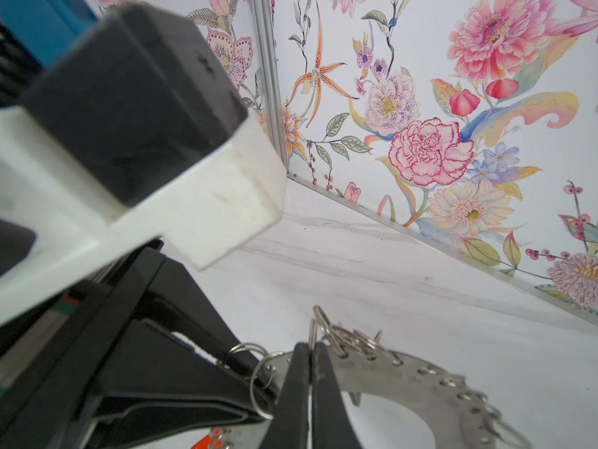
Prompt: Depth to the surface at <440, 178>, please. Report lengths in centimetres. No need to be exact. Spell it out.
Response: Forty-nine centimetres.

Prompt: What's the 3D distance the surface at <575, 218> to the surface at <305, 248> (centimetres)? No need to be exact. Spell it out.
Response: Forty-five centimetres.

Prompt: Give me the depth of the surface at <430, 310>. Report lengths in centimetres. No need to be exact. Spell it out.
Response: Forty-one centimetres.

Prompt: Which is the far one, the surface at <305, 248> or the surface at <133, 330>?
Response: The surface at <305, 248>.

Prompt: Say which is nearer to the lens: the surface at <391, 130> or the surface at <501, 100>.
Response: The surface at <501, 100>.

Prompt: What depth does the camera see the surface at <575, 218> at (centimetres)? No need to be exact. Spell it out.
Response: Thirty-seven centimetres.

